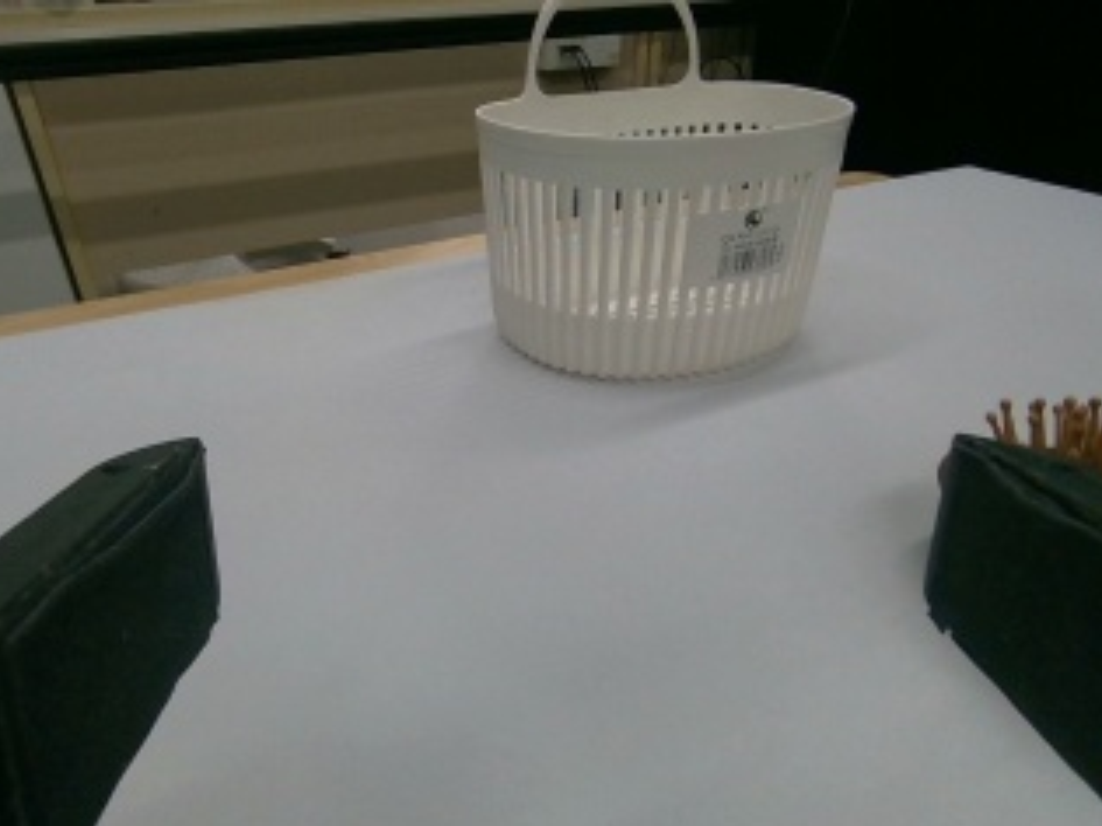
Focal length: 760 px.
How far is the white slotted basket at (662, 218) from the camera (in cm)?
30.8
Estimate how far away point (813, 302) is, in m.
0.394
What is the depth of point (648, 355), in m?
0.313
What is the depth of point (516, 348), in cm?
35.6
